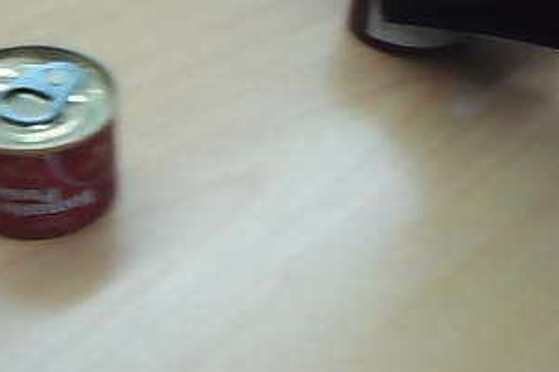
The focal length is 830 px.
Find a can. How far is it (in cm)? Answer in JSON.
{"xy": [26, 111], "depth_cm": 24.8}
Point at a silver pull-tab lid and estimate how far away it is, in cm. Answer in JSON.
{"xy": [54, 81], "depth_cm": 25.8}
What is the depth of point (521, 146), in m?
0.31
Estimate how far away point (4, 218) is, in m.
0.26
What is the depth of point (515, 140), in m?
0.31
